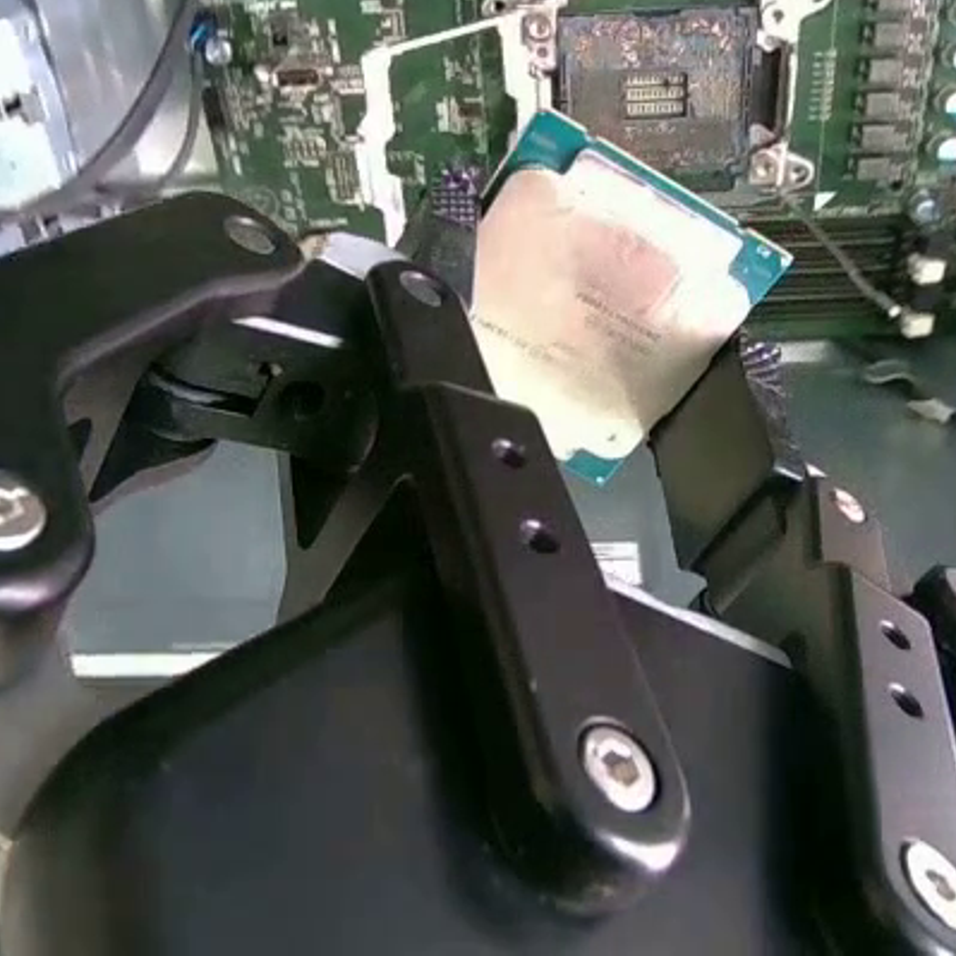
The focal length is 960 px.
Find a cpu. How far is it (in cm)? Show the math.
Pixel: (621, 286)
Edge pixels: (476, 235), (701, 372)
Size in the image = sqrt((701 - 476)**2 + (372 - 235)**2) = 263 px
Physical size ~ 4.2 cm
Distance from the camera = focal length * physical size / size in the image = 960 * 4.2 / 263 = 15.3 cm
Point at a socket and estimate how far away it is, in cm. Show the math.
Pixel: (660, 63)
Edge pixels: (557, 98), (751, 98)
Size in the image = 751 - 557 = 194 px
Physical size ~ 6.0 cm
Distance from the camera = focal length * physical size / size in the image = 960 * 6.0 / 194 = 29.7 cm
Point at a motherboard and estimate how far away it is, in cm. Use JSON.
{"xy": [329, 44], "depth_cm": 29.1}
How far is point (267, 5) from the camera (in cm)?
28.5
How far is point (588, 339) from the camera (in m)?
0.147
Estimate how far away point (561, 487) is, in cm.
8.7
